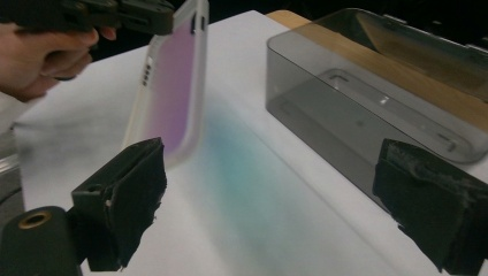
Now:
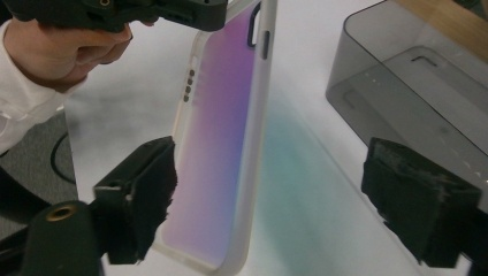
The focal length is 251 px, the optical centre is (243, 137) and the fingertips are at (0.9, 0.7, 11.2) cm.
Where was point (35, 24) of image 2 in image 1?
[11, 29]
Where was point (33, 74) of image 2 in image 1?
out of view
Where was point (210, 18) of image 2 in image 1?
[161, 23]
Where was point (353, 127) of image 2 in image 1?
[292, 129]
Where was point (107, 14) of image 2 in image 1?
[80, 14]
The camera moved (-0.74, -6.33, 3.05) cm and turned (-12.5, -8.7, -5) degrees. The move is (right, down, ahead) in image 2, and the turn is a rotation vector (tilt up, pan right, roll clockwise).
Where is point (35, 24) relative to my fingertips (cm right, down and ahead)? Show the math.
Match in image 1: (11, 29)
Lens distortion: small
With the camera's turn undone = (11, 29) rotated by (12.5, 8.7, 5) degrees = (62, -44)
Shift in y = -44 - 24 = -68 px
Pixels from centre = -44 - 137 = -181 px
Depth = (focal length · move down - pixels from centre · move ahead) / shift = (251 · (-6.33) - (-181) · 3.05) / (-68) = (-1588.83 - (-552.05)) / (-68) = -1036.78 / (-68) = 15.2 cm
Right of the camera ≈ -12.7 cm
Down from the camera ≈ -7.0 cm
From the fingertips = (right, down, depth) - fingertips = (-12.7, -7.0, 15.2) - (0.9, 0.7, 11.2) = (-13.6, -7.7, 4.0) cm
Between the fingers? no
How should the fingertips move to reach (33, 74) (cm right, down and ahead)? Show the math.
Match in image 1: out of view, so can't triangulate
Estimated depth ≈ 19.6 cm
Right of the camera = (x - centre x) · depth / focal length = (33 - 243) · 19.6 / 251 = -16.4 cm
Down from the camera = (y - centre y) · depth / focal length = (74 - 137) · 19.6 / 251 = -4.9 cm
From the fingertips = (right, down, depth) - fingertips = (-16.4, -4.9, 19.6) - (0.9, 0.7, 11.2) = (-17.3, -5.6, 8.4) cm
Between the fingers? no
